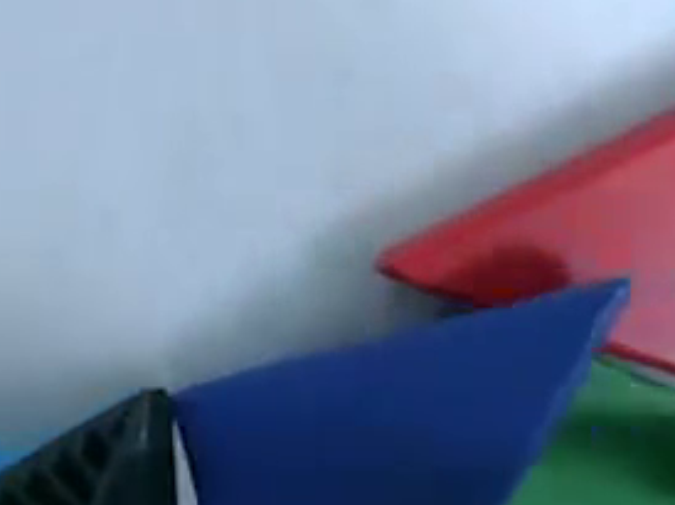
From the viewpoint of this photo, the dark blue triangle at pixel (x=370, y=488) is 102 millimetres away.
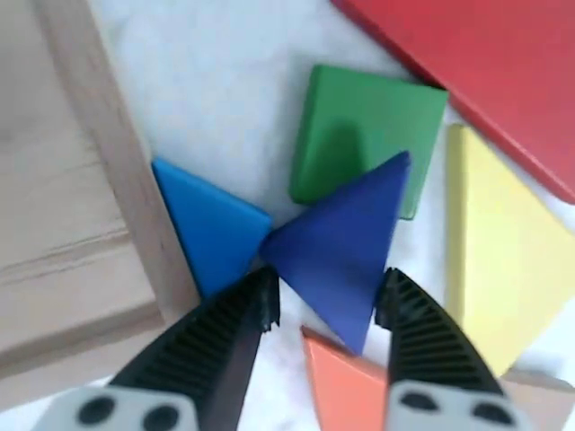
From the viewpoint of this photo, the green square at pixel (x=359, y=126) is 107 millimetres away.
